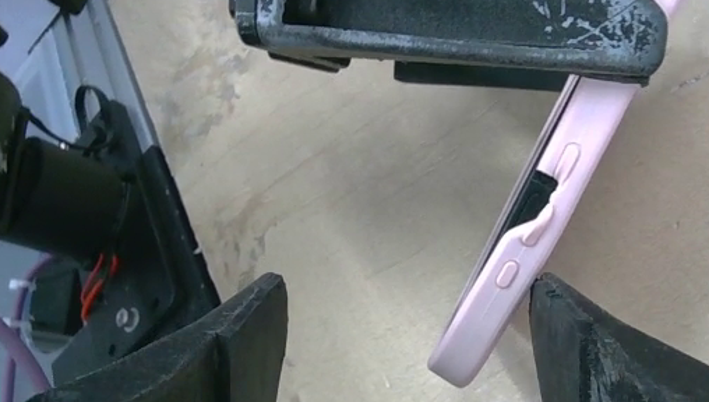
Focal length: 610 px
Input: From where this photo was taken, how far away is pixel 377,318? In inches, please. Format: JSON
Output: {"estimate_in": 10.1}
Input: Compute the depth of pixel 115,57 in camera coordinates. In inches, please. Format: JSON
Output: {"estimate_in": 19.7}
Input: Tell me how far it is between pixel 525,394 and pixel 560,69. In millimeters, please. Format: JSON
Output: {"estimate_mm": 126}
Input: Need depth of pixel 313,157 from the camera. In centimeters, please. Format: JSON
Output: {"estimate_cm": 31.6}
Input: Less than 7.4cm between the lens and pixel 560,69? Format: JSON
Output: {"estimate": false}
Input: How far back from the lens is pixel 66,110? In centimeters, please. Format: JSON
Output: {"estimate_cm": 50.9}
